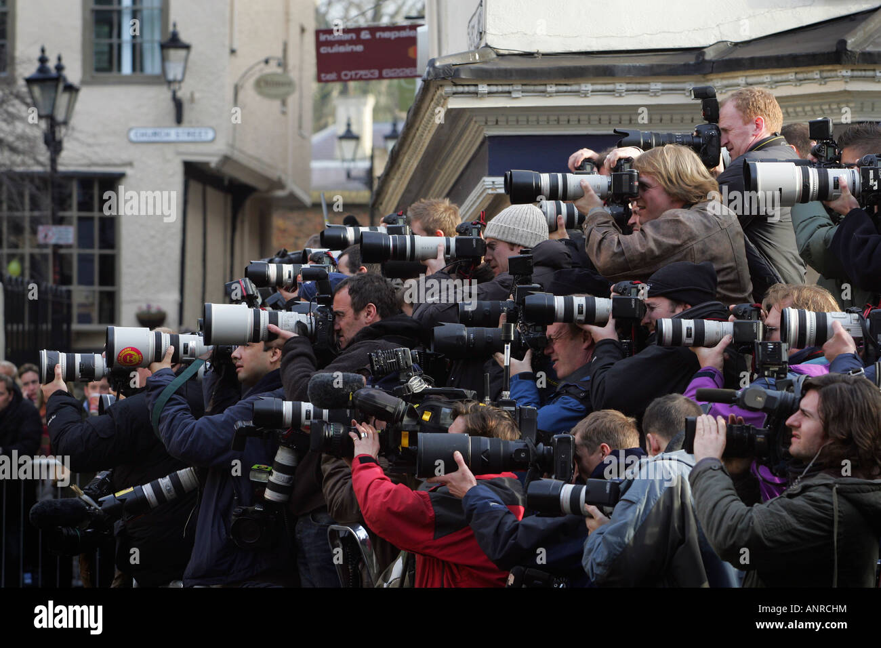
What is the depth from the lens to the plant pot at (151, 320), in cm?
1839.1
